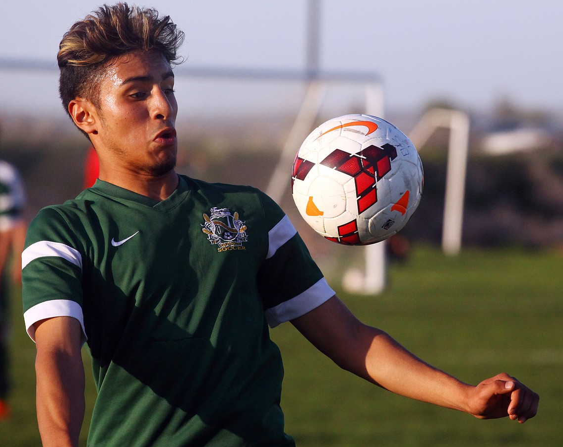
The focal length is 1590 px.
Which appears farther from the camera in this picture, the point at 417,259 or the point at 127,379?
the point at 417,259

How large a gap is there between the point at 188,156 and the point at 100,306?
59.4ft

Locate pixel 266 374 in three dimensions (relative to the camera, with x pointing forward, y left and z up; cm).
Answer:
(431, 4, -41)

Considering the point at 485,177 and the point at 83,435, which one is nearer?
the point at 83,435

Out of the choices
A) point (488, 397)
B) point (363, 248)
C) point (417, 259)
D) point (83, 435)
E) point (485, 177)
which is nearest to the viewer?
point (488, 397)

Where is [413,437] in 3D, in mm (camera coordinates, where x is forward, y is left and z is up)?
(11861, -988, -1595)

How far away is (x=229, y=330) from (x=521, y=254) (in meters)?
45.1

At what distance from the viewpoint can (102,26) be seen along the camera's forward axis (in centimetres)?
430

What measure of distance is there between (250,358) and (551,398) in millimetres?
10585

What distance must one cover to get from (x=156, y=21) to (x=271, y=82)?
1935 centimetres

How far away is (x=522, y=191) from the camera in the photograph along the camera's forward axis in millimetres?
56998

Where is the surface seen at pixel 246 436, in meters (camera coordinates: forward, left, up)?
(4.14, 0.09, -0.56)

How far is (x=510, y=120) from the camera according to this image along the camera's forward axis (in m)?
68.9

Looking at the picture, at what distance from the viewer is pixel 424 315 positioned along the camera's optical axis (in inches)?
946

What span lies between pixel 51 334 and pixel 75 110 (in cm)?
105

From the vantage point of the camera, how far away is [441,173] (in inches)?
2137

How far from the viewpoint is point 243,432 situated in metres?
4.14

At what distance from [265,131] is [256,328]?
18753mm

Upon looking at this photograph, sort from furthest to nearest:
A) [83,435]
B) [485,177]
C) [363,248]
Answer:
[485,177] → [363,248] → [83,435]

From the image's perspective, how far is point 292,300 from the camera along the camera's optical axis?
15.3 ft

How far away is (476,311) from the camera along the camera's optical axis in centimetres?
2499

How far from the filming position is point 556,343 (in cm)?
1991

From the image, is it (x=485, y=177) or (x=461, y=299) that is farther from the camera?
(x=485, y=177)
